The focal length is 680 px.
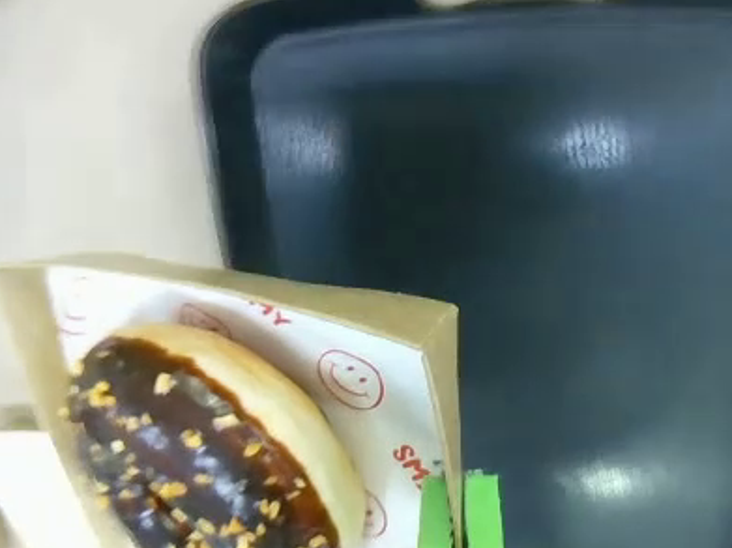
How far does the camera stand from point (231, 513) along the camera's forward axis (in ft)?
0.47

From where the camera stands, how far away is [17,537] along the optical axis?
471 millimetres

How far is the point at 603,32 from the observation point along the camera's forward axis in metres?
0.27

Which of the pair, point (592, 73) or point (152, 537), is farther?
point (592, 73)

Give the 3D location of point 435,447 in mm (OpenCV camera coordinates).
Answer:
(15, 38, 142)

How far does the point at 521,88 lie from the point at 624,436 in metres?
0.19

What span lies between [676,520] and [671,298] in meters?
0.14

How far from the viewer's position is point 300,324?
14.3 cm

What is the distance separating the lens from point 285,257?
1.105 feet

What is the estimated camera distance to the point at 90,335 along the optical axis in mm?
171

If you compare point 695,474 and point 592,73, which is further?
point 695,474

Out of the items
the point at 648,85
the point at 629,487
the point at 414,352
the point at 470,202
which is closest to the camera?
the point at 414,352

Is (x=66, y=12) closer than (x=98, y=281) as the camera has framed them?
No

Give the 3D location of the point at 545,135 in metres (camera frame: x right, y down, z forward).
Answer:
(0.079, -0.063, 0.293)

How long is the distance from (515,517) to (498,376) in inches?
3.71

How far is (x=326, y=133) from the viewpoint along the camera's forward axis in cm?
31.2

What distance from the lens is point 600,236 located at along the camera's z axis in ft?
0.99

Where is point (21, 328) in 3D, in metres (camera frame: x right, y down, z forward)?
(-0.096, 0.013, 0.171)

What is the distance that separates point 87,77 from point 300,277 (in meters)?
0.16

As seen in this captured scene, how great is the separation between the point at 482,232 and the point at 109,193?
19.8 cm

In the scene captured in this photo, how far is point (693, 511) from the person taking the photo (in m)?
0.34

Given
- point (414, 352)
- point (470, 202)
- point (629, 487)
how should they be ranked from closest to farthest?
1. point (414, 352)
2. point (470, 202)
3. point (629, 487)

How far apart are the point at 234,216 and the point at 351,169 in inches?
2.31
